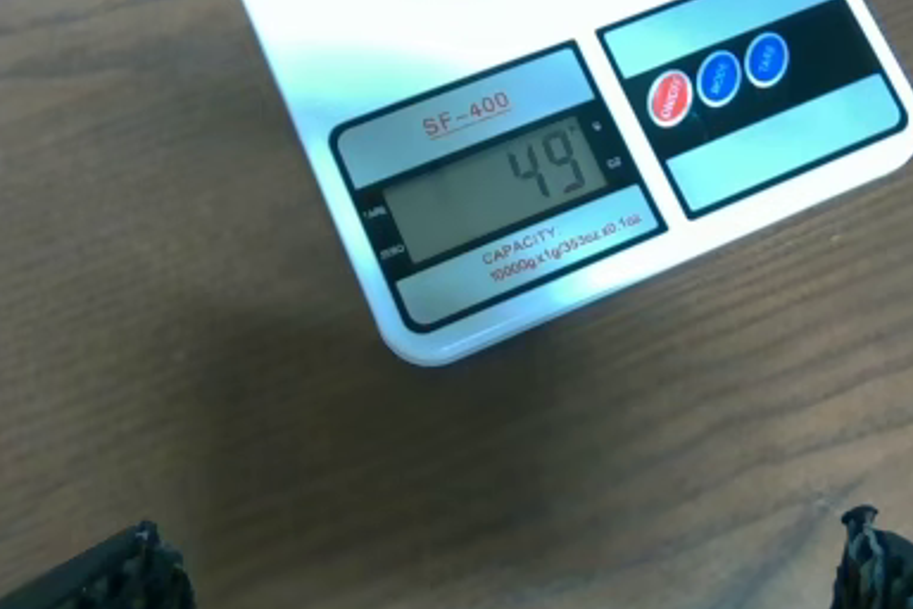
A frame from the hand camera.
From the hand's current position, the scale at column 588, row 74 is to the right.
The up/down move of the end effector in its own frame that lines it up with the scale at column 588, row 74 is 1.5 inches up.
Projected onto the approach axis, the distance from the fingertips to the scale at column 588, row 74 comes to 5.2 inches.
